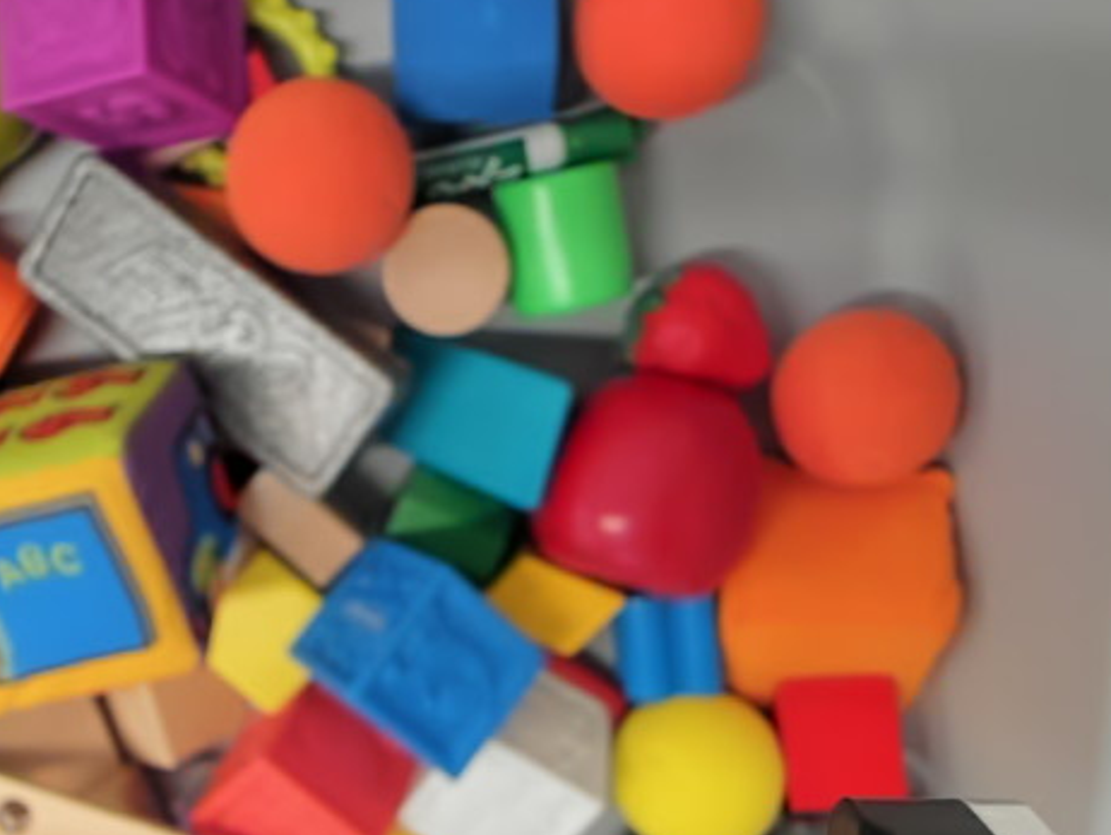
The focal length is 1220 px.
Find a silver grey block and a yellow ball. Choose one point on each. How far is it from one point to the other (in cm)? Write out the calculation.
Silver grey block: pixel (210, 323), depth ~ 39.7 cm
Yellow ball: pixel (698, 776), depth ~ 43.6 cm
Offset in the image plane ~ 22.9 cm
Depth offset = 43.6 - 39.7 = 3.9 cm
Total distance = sqrt(offset in the image plane**2 + depth offset**2) = sqrt(22.9**2 + 3.9**2) = 23.2 cm
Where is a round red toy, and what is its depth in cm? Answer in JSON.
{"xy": [655, 484], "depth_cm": 39.7}
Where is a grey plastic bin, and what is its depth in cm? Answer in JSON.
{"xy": [1028, 215], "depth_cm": 39.2}
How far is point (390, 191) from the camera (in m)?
0.379
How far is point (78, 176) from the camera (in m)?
0.394
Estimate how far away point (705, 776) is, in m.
0.436
